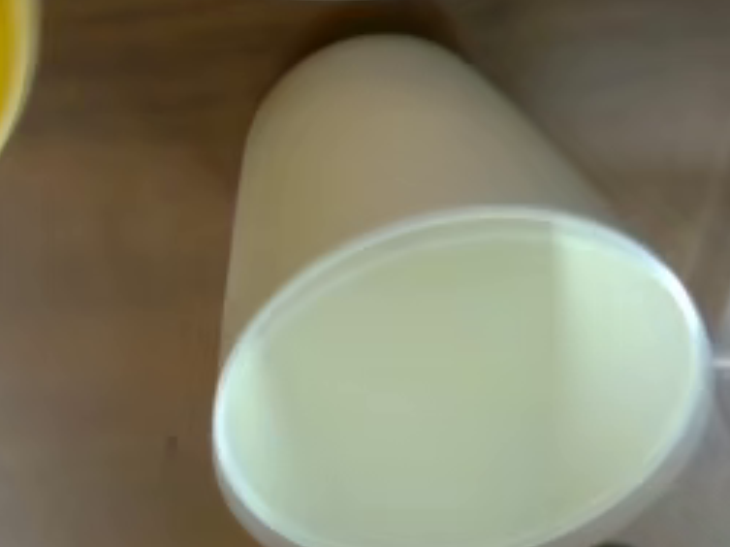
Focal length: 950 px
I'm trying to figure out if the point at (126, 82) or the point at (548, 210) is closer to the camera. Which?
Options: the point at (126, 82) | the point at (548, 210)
the point at (548, 210)
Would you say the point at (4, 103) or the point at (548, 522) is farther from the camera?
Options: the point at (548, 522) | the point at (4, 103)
the point at (548, 522)
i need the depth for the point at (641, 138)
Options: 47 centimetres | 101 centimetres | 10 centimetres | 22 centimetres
22 centimetres
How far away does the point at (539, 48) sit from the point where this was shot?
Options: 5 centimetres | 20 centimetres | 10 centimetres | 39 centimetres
20 centimetres
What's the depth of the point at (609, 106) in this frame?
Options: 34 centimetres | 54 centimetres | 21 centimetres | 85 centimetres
21 centimetres
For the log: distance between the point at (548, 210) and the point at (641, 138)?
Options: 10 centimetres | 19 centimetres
10 centimetres
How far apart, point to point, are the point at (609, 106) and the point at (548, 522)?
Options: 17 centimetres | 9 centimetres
9 centimetres
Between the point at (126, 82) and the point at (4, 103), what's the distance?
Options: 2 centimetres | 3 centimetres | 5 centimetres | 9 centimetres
9 centimetres
